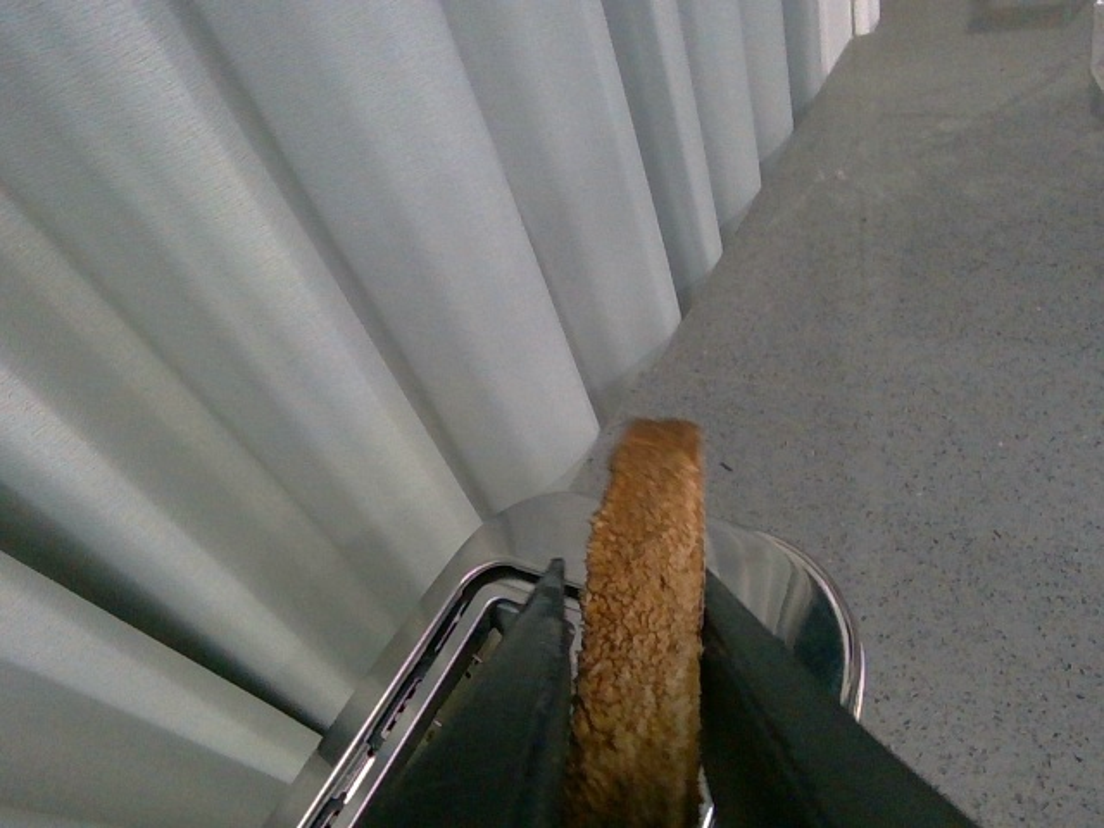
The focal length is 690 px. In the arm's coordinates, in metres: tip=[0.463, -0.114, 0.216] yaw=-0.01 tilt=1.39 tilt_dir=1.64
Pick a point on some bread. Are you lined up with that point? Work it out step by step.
Bread: at (633, 763)
Going straight down, the gripper lands at: (606, 576)
Offset right in the picture: about 0.002 m
Offset up in the picture: about -0.028 m
Picture right, in the arm's axes = (cos(yaw), sin(yaw)) = (cos(-0.01), sin(-0.01)) = (1.000, -0.010)
Picture up, in the arm's axes = (-sin(yaw), cos(yaw)) = (0.010, 1.000)
Move = offset right * picture right + offset up * picture up = 0.002 * (1.000, -0.010) + (-0.028) * (0.010, 1.000) = (0.002, -0.028) m
Target = tip + move = (0.463, -0.114) + (0.002, -0.028) = (0.465, -0.142) m
Distance to move = sqrt(0.002^2 + (-0.028)^2) = 0.028 m
Lined up (within 0.02 m)? 0.028 >= 0.02, so no
